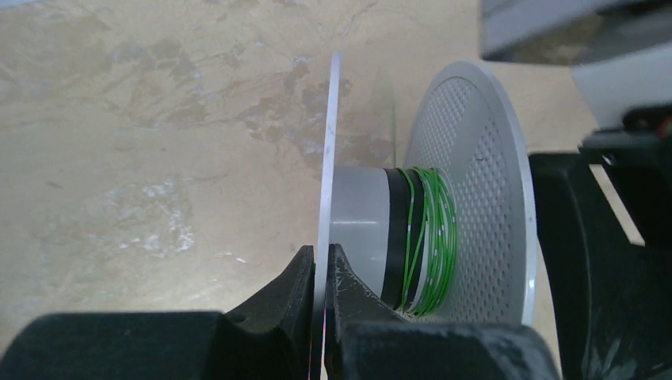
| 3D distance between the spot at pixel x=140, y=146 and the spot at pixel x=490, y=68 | 41cm |
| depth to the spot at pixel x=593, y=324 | 11cm |
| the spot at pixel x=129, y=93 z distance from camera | 35cm |
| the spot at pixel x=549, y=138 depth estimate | 42cm |
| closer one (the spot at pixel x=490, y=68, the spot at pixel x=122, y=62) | the spot at pixel x=122, y=62 |
